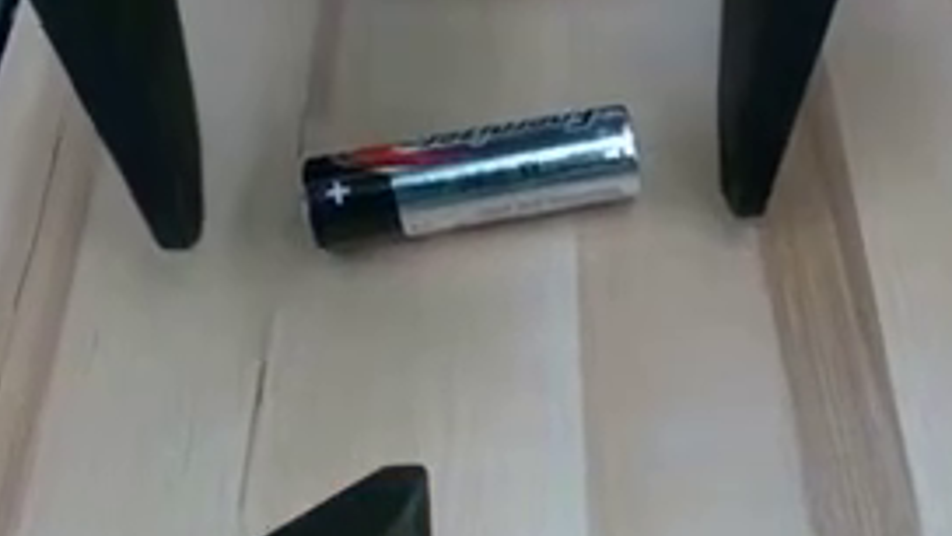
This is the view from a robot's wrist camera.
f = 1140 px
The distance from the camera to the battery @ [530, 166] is 6.7 inches.
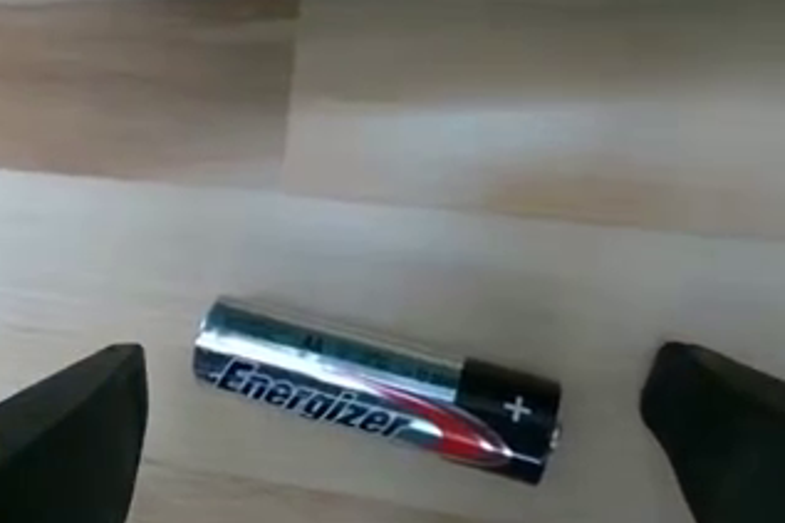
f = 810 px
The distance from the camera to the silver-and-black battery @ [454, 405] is 3.9 inches.
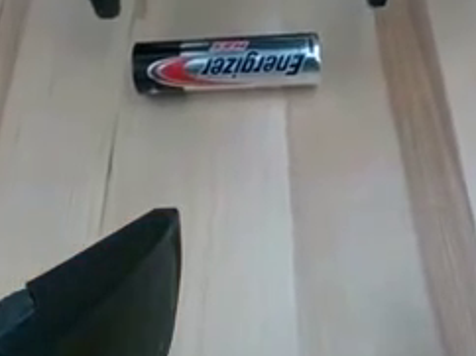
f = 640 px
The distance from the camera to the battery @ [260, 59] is 6.7 inches.
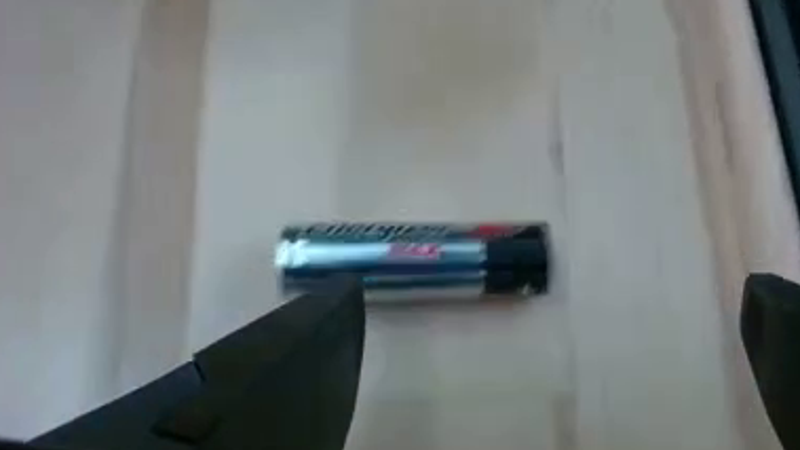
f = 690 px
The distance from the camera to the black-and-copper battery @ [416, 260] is 4.9 inches.
